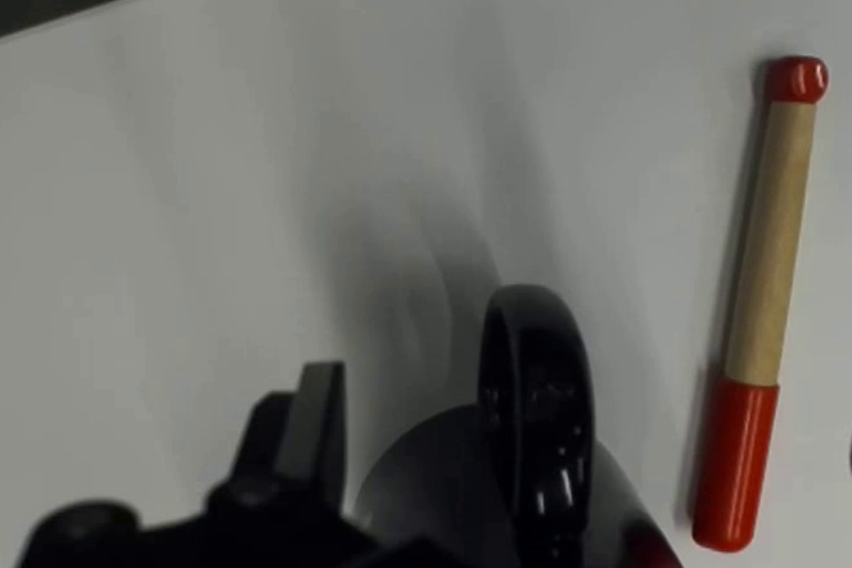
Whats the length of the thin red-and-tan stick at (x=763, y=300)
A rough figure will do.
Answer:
Maybe 0.14 meters.
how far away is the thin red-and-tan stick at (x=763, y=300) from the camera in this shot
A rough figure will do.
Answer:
Approximately 0.26 meters.
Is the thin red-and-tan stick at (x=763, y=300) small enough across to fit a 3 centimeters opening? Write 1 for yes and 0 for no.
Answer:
1
